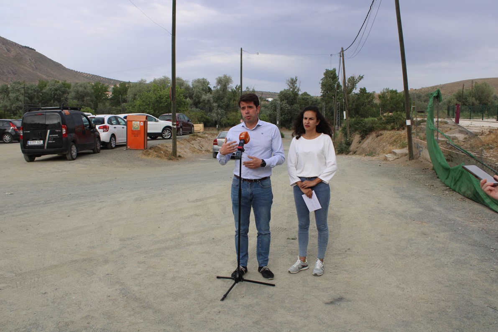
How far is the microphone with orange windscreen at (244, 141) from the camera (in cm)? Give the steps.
Edge pixels: (245, 131), (243, 151)
True size ≈ 20.4 cm
Apparent size = √((245 − 243)² + (151 − 131)²) = 20 px
Focal length ≈ 380 px
Depth = focal length × true size ÷ apparent size = 380 × 20.4 ÷ 20 = 387.6 cm
